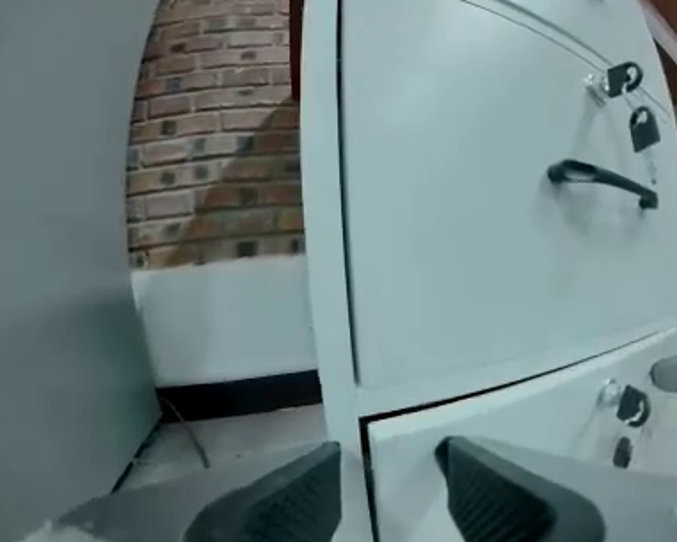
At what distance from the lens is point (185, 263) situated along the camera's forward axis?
583 millimetres

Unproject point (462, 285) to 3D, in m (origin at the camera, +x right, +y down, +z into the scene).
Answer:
(0.047, 0.005, 0.094)

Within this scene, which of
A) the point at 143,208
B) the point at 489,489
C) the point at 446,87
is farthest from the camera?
the point at 143,208

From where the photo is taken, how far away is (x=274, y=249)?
0.610 m

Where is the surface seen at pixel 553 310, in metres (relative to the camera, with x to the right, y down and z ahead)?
(0.101, 0.016, 0.101)

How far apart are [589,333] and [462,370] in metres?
0.087

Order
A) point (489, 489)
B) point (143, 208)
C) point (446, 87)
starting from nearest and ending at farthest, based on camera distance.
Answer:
1. point (489, 489)
2. point (446, 87)
3. point (143, 208)

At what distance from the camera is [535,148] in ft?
0.314

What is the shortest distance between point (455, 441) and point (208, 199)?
2.107 feet

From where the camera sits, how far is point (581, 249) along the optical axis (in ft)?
0.334

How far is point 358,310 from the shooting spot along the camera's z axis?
3.55 inches

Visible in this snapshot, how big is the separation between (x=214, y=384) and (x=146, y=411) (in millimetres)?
155

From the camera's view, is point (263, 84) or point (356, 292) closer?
point (356, 292)

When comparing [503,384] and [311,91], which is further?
[503,384]

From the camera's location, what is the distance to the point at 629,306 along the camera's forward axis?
11.0 centimetres

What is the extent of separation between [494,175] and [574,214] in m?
0.053

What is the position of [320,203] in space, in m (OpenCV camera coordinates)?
(-0.006, -0.022, 0.087)

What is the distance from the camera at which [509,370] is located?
9.8 centimetres

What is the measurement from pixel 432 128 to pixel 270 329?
0.540m

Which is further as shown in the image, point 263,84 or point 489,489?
point 263,84

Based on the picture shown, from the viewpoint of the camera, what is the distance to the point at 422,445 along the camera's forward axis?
9.6cm

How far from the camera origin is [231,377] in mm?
549

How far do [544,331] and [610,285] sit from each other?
62 millimetres
